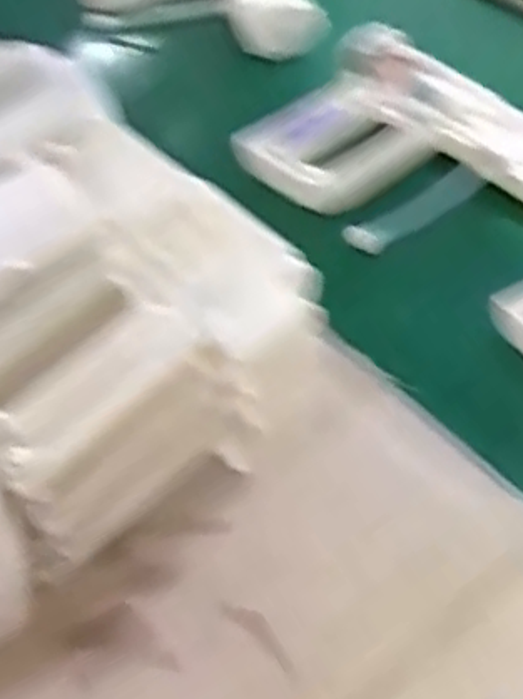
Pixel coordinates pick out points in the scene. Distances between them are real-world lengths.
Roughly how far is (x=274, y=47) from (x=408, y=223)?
0.766 ft

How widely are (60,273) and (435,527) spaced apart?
0.248m

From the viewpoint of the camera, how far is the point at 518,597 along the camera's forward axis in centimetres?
49.0

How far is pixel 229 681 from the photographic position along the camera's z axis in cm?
48.5

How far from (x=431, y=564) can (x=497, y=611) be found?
4.3 cm

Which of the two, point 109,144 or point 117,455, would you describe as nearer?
point 117,455

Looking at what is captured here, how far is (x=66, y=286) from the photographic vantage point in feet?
1.652

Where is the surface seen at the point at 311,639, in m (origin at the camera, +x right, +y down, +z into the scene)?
(0.027, 0.156, 0.494)

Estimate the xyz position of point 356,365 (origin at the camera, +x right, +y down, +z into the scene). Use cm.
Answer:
(5.8, 1.0, 55.8)

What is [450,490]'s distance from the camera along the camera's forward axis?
0.529 meters

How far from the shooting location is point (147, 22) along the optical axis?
0.868 metres

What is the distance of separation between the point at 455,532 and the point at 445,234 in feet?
0.803

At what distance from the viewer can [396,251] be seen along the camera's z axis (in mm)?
672

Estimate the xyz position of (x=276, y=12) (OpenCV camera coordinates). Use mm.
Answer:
(14, -282, 797)

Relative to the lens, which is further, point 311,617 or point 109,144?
point 109,144

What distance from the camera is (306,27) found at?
805mm

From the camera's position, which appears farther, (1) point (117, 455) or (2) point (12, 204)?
(2) point (12, 204)

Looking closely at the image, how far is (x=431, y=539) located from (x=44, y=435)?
220mm

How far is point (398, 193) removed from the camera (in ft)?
2.300

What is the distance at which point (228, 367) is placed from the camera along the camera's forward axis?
485mm

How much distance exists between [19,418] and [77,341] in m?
0.050
